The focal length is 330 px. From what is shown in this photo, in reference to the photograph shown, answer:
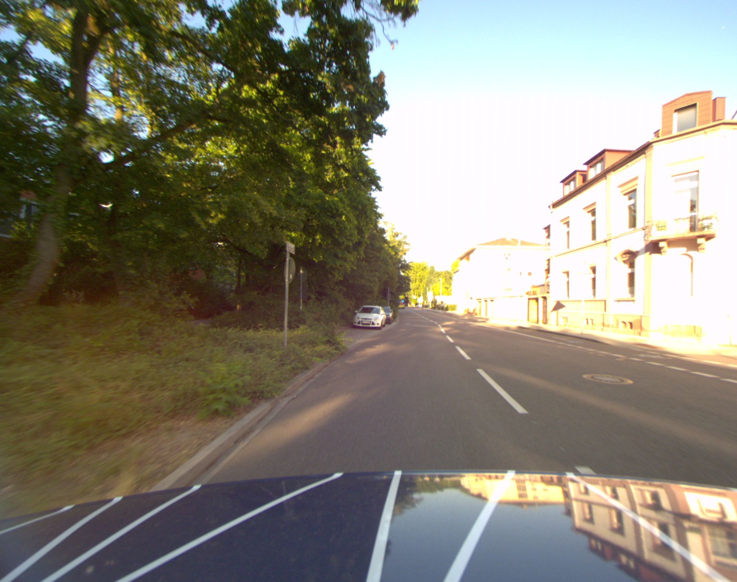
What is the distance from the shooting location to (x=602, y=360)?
9375mm

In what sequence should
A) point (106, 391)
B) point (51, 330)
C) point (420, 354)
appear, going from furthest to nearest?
point (420, 354) > point (51, 330) > point (106, 391)

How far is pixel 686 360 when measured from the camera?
9.82 metres

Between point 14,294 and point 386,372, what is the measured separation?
6.83 meters

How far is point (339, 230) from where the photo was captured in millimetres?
14125

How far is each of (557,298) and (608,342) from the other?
1098 cm

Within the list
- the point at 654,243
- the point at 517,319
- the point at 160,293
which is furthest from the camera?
the point at 517,319

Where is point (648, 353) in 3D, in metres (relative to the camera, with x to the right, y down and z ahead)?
(10.61, 2.35, 11.60)

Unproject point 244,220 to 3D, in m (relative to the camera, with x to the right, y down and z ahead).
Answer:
(-2.73, -1.57, 7.90)

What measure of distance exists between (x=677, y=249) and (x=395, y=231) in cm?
5198

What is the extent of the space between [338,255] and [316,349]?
239 inches

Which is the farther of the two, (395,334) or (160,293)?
(395,334)

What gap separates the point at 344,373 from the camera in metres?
8.13

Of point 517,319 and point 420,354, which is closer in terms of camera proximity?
point 420,354

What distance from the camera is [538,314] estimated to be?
28633 mm

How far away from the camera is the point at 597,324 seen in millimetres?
19046

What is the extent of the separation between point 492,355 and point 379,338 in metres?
7.09

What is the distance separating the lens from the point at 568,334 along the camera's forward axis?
1778 centimetres

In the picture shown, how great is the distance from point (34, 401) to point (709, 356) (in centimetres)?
1745

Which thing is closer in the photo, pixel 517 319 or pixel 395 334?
pixel 395 334

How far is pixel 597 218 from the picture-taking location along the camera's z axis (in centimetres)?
1957

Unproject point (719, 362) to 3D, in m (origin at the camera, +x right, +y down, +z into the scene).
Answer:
(11.36, 2.29, 9.70)

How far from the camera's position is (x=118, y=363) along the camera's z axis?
241 inches
